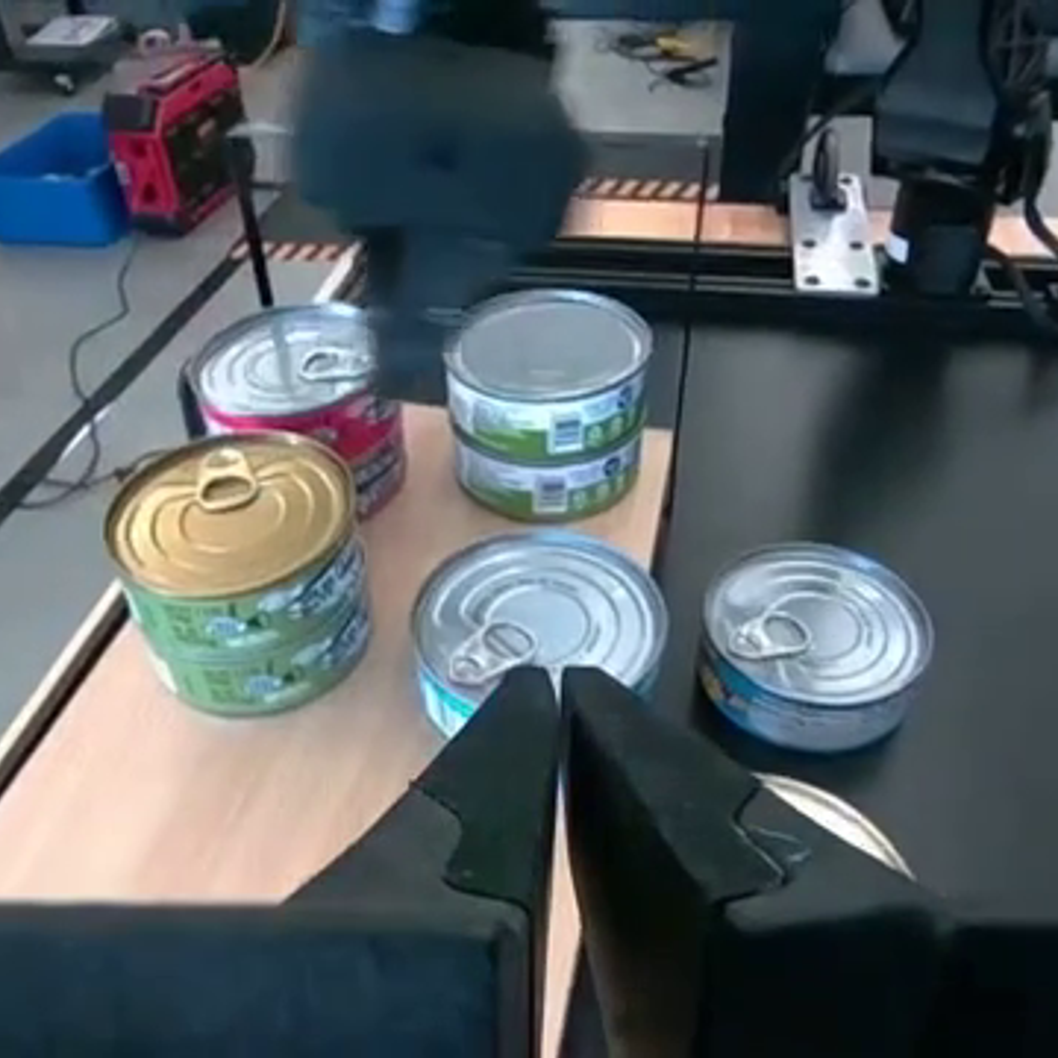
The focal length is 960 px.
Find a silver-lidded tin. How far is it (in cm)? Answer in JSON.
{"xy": [551, 351], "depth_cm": 39.1}
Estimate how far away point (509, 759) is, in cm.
7.9
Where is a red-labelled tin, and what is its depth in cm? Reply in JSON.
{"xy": [280, 368], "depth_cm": 39.9}
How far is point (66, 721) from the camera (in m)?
0.346
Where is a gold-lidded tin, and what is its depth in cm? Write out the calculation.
Pixel: (236, 548)
Opposite edges: (120, 573), (353, 523)
Span in pixels = √((353 − 120)² + (573 − 523)²) = 238 px
True span ≈ 7.9 cm
Distance = focal length × true span ÷ span in pixels = 960 × 7.9 ÷ 238 = 31.9 cm
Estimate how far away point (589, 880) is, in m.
0.088
